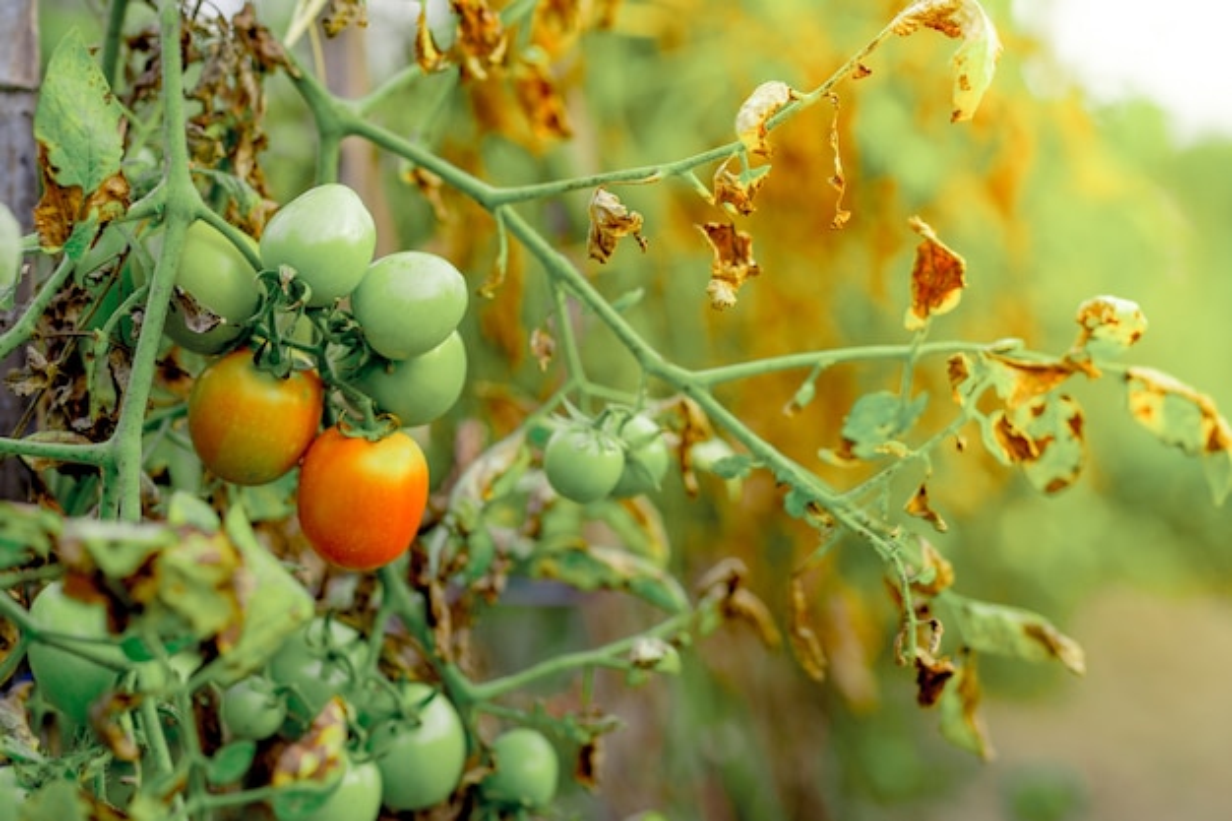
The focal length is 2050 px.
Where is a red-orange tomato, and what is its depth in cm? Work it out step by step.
Location: (363, 497)
Opposite edges: (343, 566), (378, 440)
Apparent size = sqrt((378 - 343)^2 + (566 - 440)^2) = 131 px
Actual size: about 5.2 cm
Depth = focal length * actual size / apparent size = 2050 * 5.2 / 131 = 81.4 cm
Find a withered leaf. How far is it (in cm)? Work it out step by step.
Location: (837, 172)
Opposite edges: (831, 93), (841, 227)
Apparent size = sqrt((841 - 831)^2 + (227 - 93)^2) = 134 px
Actual size: about 5.1 cm
Depth = focal length * actual size / apparent size = 2050 * 5.1 / 134 = 78.0 cm
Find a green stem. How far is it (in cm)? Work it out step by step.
Location: (847, 355)
Opposite edges: (693, 375), (1020, 339)
Apparent size = sqrt((1020 - 693)^2 + (375 - 339)^2) = 329 px
Actual size: about 14.6 cm
Depth = focal length * actual size / apparent size = 2050 * 14.6 / 329 = 91.0 cm
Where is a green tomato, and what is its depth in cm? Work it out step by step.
Location: (65, 664)
Opposite edges: (58, 581), (81, 723)
Apparent size = sqrt((81 - 58)^2 + (723 - 581)^2) = 144 px
Actual size: about 5.0 cm
Depth = focal length * actual size / apparent size = 2050 * 5.0 / 144 = 71.2 cm
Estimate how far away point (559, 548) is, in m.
1.055
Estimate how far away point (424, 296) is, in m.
0.789
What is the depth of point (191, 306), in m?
0.774
